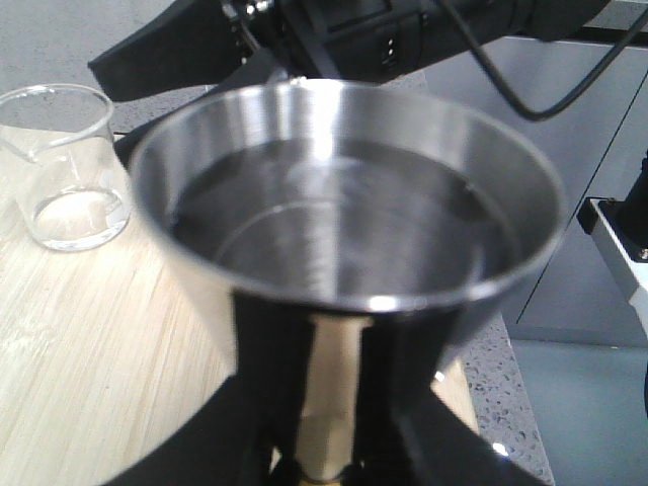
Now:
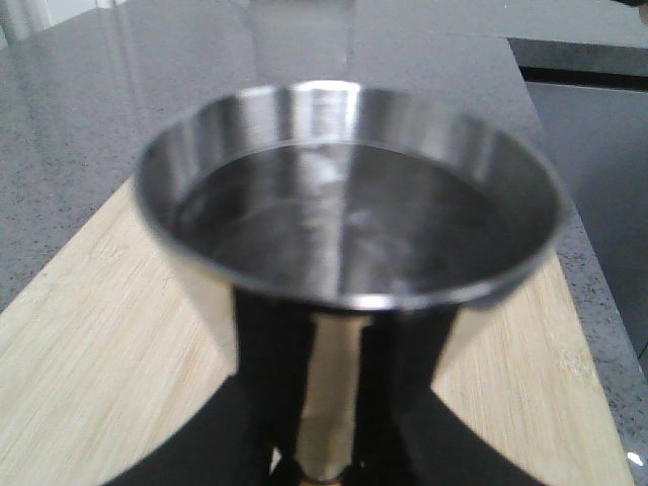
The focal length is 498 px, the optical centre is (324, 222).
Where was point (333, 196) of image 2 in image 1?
moved
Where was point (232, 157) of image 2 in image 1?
moved
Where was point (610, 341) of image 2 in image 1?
hidden
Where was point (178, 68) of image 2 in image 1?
[13, 15]
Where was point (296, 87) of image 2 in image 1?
moved
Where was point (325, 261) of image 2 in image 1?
moved
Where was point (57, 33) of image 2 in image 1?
out of view
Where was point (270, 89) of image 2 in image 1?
moved
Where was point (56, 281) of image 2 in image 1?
out of view
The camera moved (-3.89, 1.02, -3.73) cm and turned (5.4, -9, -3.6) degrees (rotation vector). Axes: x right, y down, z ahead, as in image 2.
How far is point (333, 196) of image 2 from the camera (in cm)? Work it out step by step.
Same point in image 1: it moved, so can't triangulate
Depth ~ 10.6 cm
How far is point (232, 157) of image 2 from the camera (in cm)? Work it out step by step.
Same point in image 1: it moved, so can't triangulate
Depth ~ 9.7 cm
